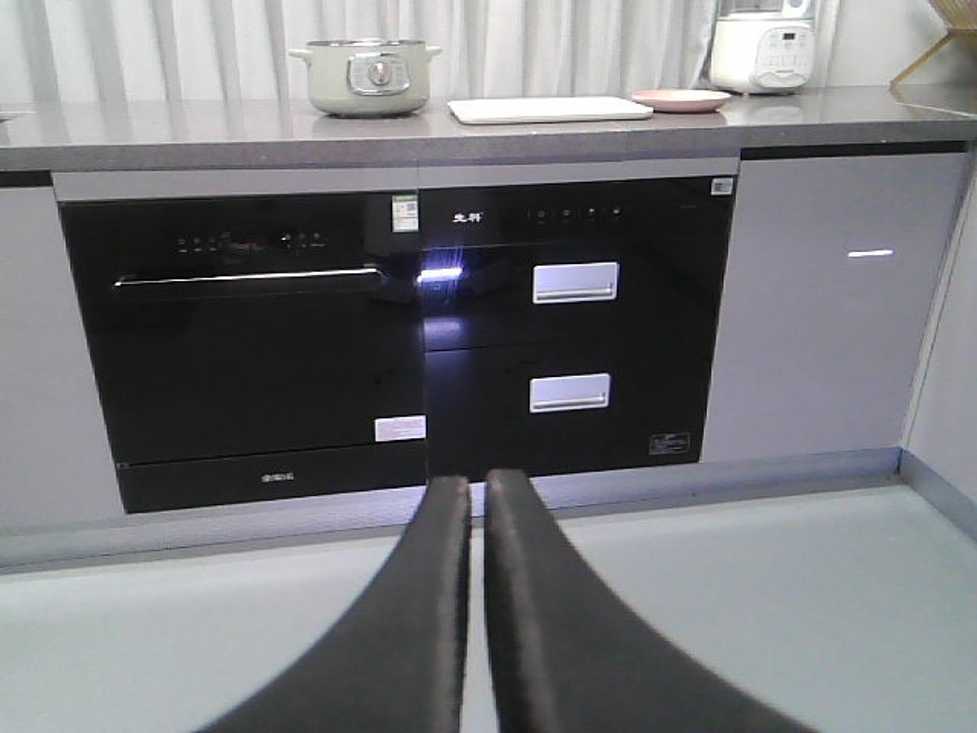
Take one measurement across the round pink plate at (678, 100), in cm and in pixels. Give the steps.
Real span ≈ 17.2 cm
Edge pixels: (635, 100), (724, 100)
Apparent span = 724 - 635 = 89 px
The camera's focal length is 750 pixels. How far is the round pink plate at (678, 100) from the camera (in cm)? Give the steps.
Distance = focal length × real span / apparent span = 750 × 17.2 / 89 = 144.9 cm
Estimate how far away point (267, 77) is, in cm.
179.4
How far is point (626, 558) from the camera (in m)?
1.516
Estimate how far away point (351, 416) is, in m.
1.465
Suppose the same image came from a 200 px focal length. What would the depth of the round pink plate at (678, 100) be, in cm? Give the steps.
Distance = focal length × real span / apparent span = 200 × 17.2 / 89 = 38.7 cm
